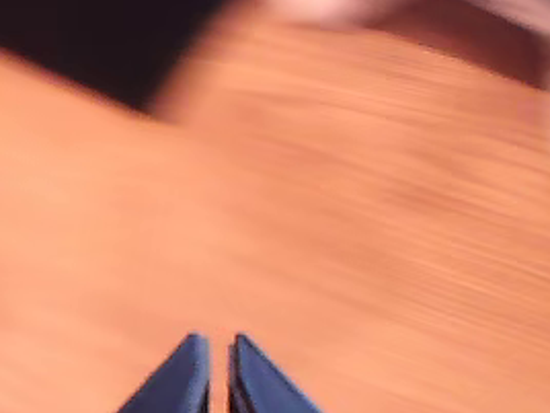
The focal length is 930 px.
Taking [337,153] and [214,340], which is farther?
[337,153]

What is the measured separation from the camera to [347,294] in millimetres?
342

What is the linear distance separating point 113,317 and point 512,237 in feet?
0.491

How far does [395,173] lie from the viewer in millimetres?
368

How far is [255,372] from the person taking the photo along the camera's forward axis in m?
0.119

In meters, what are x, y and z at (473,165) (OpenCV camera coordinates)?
(0.077, -0.016, 0.370)

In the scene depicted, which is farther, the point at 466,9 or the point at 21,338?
the point at 466,9

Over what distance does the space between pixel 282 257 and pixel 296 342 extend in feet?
0.109

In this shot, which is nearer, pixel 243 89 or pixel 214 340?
pixel 214 340

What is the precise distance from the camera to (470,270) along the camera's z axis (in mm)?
348

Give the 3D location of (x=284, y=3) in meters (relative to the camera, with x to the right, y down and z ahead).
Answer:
(0.004, -0.086, 0.391)

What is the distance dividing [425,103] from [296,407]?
28.9cm

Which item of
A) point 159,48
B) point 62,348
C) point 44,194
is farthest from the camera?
point 159,48

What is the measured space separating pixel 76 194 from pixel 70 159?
17mm

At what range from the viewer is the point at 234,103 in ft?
1.253

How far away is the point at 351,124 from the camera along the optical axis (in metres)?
0.379

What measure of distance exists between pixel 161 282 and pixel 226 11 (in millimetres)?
131

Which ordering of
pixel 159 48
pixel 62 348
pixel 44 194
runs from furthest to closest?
pixel 159 48 → pixel 44 194 → pixel 62 348

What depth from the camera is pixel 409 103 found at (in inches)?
15.12

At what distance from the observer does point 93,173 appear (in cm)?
36.4

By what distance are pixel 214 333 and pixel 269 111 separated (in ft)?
0.324

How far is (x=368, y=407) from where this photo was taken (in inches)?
12.66

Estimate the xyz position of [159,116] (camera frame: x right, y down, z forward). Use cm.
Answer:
(-4.7, -3.7, 37.8)
